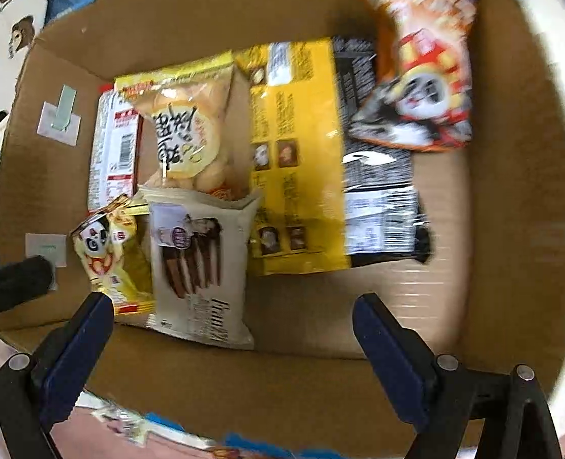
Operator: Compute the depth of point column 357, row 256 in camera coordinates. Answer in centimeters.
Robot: ~19.1 cm
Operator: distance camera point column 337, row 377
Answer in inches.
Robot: ~6.8 in
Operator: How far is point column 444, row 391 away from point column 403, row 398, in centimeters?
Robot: ~1.4 cm
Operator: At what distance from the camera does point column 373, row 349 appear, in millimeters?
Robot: ~97 mm
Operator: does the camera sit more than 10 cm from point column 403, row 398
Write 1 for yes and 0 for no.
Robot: 0
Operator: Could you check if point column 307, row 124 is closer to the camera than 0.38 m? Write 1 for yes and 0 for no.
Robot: 1
